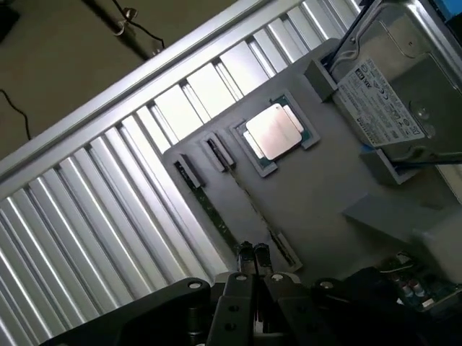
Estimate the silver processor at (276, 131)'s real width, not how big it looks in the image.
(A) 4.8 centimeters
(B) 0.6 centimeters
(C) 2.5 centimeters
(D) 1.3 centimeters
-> A
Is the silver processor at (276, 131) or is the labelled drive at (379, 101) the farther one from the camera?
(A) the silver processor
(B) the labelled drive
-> A
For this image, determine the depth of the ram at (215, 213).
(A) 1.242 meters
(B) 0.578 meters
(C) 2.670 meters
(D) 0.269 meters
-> D
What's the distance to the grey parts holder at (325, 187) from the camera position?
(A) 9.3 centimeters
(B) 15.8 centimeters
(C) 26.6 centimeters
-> C
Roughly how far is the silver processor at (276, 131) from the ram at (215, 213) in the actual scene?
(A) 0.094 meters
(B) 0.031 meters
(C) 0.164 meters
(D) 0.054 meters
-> A
